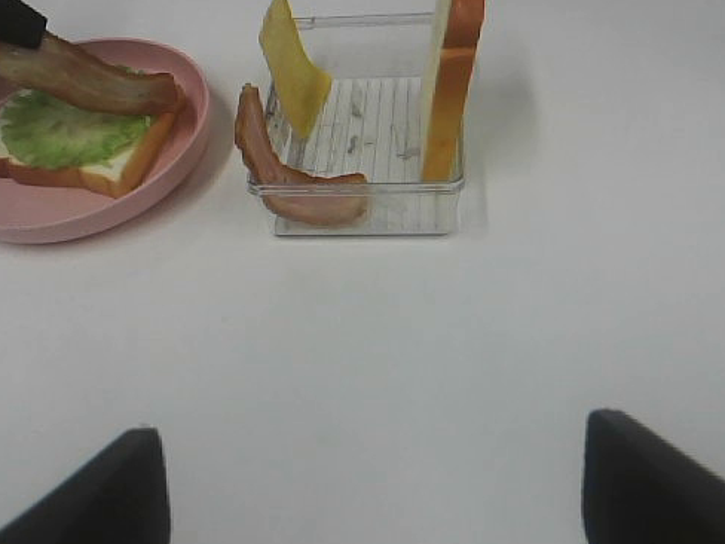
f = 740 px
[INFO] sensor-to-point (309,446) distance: 38.4 centimeters
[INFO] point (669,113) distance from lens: 53.3 centimeters
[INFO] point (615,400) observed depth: 38.9 centimeters
